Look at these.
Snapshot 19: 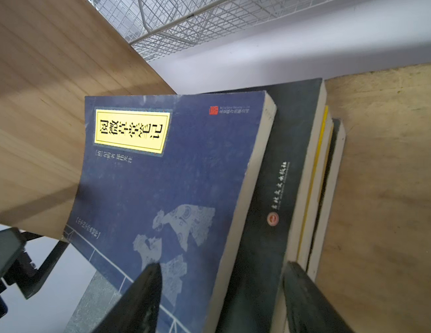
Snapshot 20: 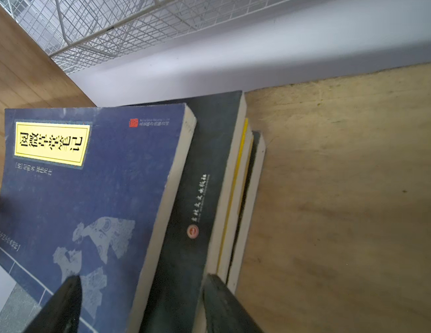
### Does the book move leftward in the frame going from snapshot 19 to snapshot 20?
yes

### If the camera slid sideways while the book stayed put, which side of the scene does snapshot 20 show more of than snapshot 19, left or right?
right

